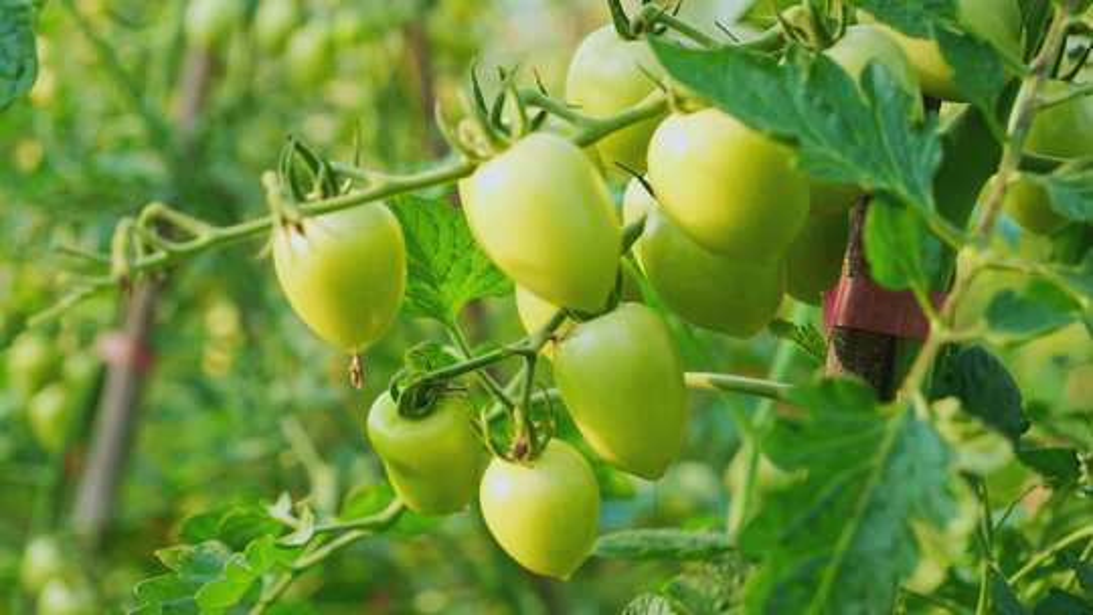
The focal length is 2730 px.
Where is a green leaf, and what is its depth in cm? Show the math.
Location: (820, 114)
Endpoints: (650, 41), (938, 164)
Size in pixels = √((938 - 650)² + (164 - 41)²) = 313 px
Real size ≈ 10.2 cm
Depth = focal length · real size / size in pixels = 2730 · 10.2 / 313 = 89.0 cm
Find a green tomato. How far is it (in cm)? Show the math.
Location: (547, 221)
Endpoints: (500, 154), (604, 302)
Size in pixels = √((604 - 500)² + (302 - 154)²) = 181 px
Real size ≈ 6.1 cm
Depth = focal length · real size / size in pixels = 2730 · 6.1 / 181 = 92.0 cm
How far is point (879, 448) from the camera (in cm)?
84.9
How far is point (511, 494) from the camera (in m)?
1.014
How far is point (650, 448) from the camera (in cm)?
99.7
